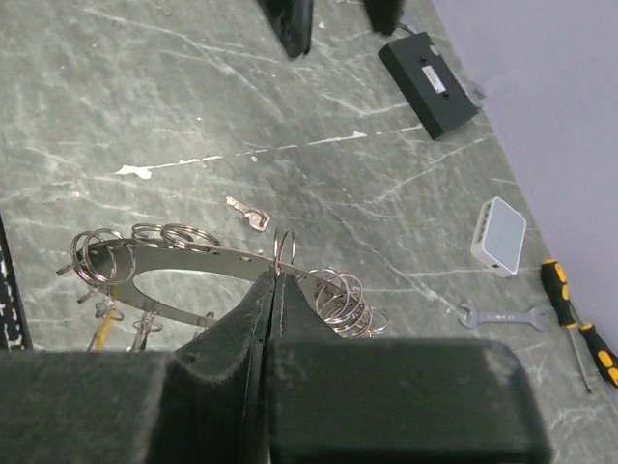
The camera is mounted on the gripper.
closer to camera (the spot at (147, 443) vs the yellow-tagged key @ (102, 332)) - The spot at (147, 443)
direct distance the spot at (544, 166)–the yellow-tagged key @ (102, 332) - 66.1 cm
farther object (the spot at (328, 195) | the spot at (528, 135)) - The spot at (528, 135)
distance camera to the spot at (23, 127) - 38.4 cm
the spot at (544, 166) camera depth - 67.0 cm
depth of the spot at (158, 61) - 46.9 cm
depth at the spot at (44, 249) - 36.2 cm
